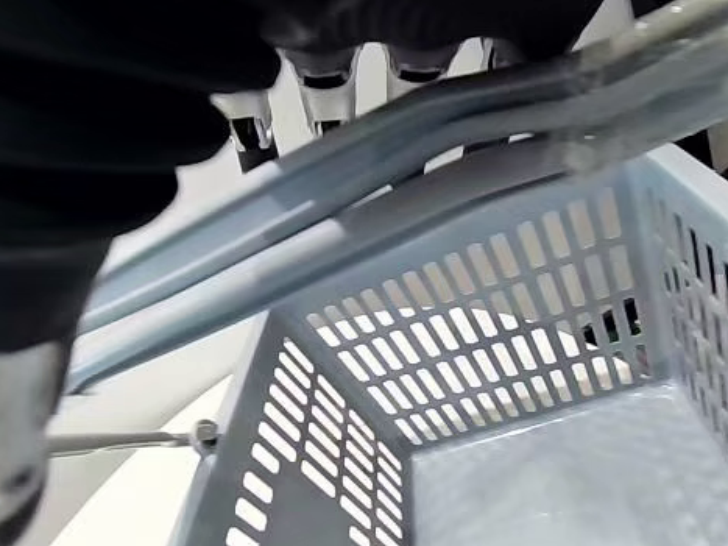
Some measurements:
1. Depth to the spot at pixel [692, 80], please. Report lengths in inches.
3.6 in
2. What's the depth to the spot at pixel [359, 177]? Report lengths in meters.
0.096 m
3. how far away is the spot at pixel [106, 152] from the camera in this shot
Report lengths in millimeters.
57 mm
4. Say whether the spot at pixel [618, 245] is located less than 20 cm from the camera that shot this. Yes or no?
no
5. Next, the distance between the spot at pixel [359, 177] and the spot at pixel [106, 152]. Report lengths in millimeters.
51 mm
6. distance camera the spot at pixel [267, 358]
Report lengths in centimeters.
31.4 cm
